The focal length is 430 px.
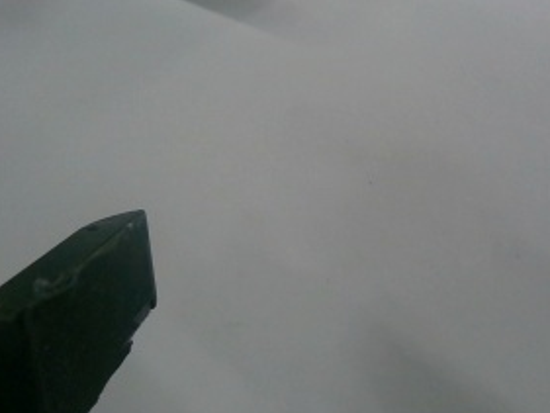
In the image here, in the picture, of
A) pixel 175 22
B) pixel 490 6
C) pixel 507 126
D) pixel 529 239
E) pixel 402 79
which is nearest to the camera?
pixel 529 239

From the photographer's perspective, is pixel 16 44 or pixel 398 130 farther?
pixel 16 44

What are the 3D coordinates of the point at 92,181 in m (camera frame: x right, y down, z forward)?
(-0.088, -0.013, 0.218)

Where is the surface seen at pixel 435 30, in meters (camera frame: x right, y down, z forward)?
(0.096, -0.106, 0.244)

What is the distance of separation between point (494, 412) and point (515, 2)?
0.24 m

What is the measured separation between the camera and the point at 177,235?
18.9cm

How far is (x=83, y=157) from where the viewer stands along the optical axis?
229 millimetres

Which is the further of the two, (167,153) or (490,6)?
(490,6)

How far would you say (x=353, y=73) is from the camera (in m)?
0.23

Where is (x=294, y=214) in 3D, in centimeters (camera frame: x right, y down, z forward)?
(0.9, 0.3, 18.4)

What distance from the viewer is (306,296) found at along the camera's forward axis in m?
0.16

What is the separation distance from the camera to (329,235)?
0.17 m

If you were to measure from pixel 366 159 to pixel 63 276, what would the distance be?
0.15m

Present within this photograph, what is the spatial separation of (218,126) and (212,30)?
0.09 m

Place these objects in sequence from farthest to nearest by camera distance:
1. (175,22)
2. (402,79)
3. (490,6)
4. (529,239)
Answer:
(175,22), (490,6), (402,79), (529,239)

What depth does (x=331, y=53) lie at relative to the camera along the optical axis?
0.803ft

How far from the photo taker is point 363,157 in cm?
19.6

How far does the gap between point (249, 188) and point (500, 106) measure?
13.1 centimetres

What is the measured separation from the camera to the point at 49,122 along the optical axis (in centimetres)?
24.8

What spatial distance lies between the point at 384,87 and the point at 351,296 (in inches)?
4.73

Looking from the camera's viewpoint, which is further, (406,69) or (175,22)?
(175,22)

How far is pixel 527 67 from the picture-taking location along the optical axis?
0.700 feet

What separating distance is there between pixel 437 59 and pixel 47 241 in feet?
0.71
